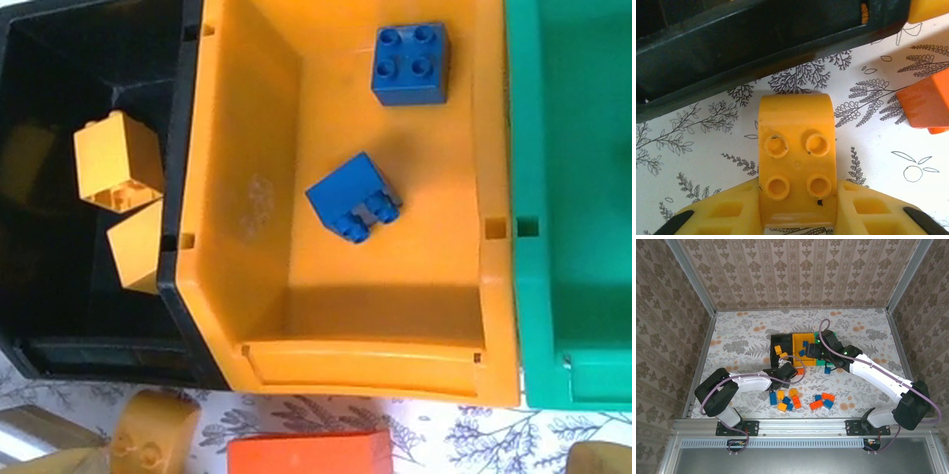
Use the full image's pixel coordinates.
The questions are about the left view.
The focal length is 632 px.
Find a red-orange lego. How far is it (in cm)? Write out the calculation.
Position in the image: (310, 463)
Edges: (225, 470), (391, 461)
Size in the image = √((391 - 225)² + (470 - 461)²) = 166 px
Real size ≈ 7.0 cm
Distance from the camera = focal length × real size / size in the image = 632 × 7.0 / 166 = 26.7 cm
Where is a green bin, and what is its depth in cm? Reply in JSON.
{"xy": [584, 171], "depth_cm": 26.5}
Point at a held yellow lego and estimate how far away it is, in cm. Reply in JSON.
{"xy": [153, 445], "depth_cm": 28.4}
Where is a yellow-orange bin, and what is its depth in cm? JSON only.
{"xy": [358, 364], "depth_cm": 24.2}
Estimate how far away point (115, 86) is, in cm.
36.6
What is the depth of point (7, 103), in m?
0.301
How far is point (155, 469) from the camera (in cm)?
28.3
